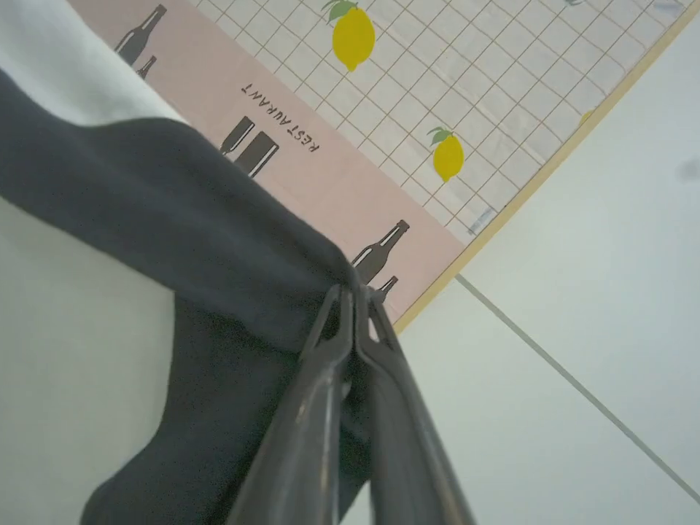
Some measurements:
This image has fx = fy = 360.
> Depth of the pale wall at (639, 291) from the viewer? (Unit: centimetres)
74.7 centimeters.
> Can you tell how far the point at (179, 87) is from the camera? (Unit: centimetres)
57.8 centimeters.
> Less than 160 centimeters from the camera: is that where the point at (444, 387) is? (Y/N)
Y.
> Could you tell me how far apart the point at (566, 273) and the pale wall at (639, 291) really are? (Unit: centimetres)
14.7 centimeters.
